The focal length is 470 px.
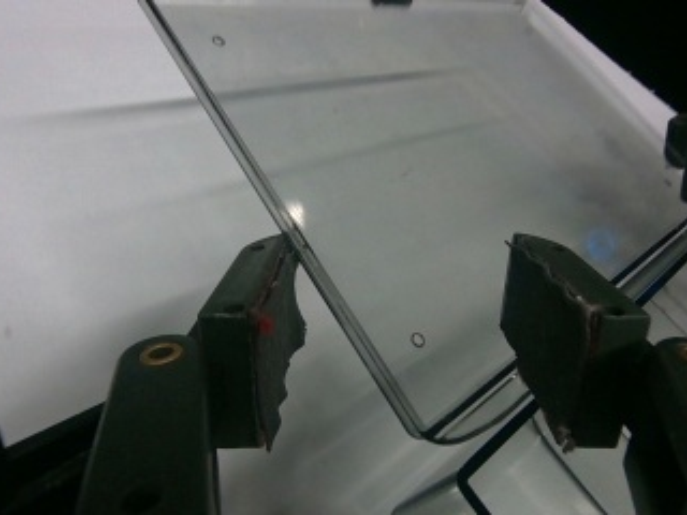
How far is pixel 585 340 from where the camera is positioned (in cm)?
6.8

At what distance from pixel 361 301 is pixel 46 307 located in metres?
0.087

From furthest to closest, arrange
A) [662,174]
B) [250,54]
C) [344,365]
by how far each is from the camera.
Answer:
[662,174]
[250,54]
[344,365]

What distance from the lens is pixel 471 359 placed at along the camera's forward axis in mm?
151

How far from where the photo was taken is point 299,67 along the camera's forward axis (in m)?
0.222

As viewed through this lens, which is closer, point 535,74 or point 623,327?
point 623,327

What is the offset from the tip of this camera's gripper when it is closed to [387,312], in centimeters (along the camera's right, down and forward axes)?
(0.1, 1.0, 3.9)

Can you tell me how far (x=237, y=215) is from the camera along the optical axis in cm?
15.7

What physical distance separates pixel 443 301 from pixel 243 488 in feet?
0.293

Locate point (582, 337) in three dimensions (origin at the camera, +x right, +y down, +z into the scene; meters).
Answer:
(0.036, 0.012, 0.068)

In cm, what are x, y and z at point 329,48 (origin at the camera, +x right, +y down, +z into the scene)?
(-0.7, -10.9, 24.2)

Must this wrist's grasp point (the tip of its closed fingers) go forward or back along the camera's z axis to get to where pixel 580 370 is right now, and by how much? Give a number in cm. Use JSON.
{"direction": "back", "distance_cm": 4.5}

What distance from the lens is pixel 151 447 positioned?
50mm

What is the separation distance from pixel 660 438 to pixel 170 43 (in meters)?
0.216

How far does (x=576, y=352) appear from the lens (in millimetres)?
70

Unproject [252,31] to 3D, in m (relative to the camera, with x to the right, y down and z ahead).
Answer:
(-0.044, -0.110, 0.228)

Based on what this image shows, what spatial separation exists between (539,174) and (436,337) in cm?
13.3

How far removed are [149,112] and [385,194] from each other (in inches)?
3.70

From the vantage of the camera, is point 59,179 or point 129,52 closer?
point 59,179

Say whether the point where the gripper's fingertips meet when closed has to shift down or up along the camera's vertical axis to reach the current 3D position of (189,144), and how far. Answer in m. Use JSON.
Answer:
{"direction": "up", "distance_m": 0.048}

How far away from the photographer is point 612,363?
0.067m

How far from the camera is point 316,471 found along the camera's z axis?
0.117 m

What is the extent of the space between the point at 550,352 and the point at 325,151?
13.7 centimetres

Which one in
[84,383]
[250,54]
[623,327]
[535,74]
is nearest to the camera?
[623,327]

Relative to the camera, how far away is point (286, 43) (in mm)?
231

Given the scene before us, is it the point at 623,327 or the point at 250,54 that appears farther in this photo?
the point at 250,54

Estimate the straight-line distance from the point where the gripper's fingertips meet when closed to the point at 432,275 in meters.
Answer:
0.061
